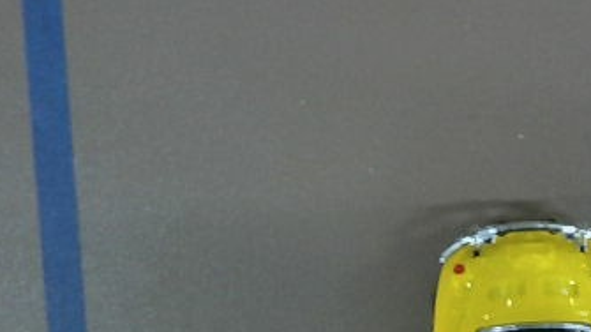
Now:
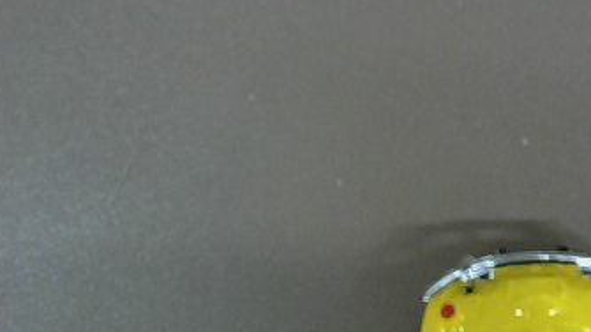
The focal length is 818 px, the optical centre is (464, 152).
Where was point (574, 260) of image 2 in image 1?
[560, 228]
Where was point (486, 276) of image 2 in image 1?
[489, 241]
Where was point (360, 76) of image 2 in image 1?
[388, 85]
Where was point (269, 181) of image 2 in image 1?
[314, 170]
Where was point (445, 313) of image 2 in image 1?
[457, 270]
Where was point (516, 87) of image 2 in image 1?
[512, 93]
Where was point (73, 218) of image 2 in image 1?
[156, 201]
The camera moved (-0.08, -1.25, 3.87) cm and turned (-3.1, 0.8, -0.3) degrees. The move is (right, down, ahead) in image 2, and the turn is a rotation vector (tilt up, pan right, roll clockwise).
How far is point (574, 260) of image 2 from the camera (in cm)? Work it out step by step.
Same point in image 1: (560, 228)
Lens distortion: small
Without the rotation = (560, 228) rotated by (3.1, -0.8, 0.3) degrees = (548, 184)
Parallax in y = 184 − 260 = -76 px
Pixels from centre = 184 − 152 = 32 px
Depth = (focal length × move down − pixels from centre × move ahead) ÷ parallax = (818 × (-1.25) − 32 × 3.87) ÷ (-76) = (-1022.5 − 123.84) ÷ (-76) = -1146.34 ÷ (-76) = 15.1 cm
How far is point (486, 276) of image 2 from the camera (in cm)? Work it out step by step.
Same point in image 1: (489, 241)
Lens distortion: small
Without the rotation = (489, 241) rotated by (3.1, -0.8, 0.3) degrees = (477, 197)
Parallax in y = 197 − 276 = -79 px
Pixels from centre = 197 − 152 = 45 px
Depth = (focal length × move down − pixels from centre × move ahead) ÷ parallax = (818 × (-1.25) − 45 × 3.87) ÷ (-79) = (-1022.5 − 174.15) ÷ (-79) = -1196.65 ÷ (-79) = 15.1 cm
